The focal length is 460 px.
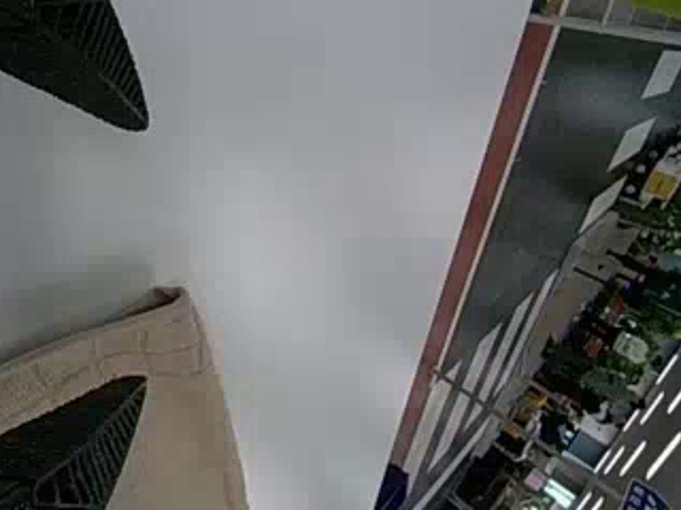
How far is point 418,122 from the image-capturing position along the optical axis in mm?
433

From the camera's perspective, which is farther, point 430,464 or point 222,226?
point 430,464

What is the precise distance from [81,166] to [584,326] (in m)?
9.557

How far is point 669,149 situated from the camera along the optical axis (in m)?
8.047

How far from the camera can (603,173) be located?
5.711 meters

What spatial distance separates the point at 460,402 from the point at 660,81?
16.165 ft

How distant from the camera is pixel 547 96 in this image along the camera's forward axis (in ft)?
10.040

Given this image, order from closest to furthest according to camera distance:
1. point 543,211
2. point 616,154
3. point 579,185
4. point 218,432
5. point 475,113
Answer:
1. point 218,432
2. point 475,113
3. point 543,211
4. point 579,185
5. point 616,154

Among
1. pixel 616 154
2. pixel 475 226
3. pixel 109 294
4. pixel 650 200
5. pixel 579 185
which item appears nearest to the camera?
pixel 109 294

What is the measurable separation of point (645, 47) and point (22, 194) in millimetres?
5701

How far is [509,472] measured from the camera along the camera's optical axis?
8.328m

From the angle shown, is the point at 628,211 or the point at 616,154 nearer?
the point at 616,154

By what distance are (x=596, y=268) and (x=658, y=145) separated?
2.585 m

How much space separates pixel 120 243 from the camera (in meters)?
0.255

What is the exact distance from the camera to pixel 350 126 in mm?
360

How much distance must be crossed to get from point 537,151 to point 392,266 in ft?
10.835

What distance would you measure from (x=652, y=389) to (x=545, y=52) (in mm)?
8705

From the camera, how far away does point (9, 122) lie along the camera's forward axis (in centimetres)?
19.1

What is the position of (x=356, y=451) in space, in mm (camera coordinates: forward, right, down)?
(729, 25, 312)

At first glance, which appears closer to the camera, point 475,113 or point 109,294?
point 109,294

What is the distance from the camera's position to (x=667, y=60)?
5681mm

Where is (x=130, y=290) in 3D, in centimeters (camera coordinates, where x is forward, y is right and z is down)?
(27.4, -12.6, 2.1)

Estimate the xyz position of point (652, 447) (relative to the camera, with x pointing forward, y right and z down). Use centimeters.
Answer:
(861.7, 582.8, 360.6)
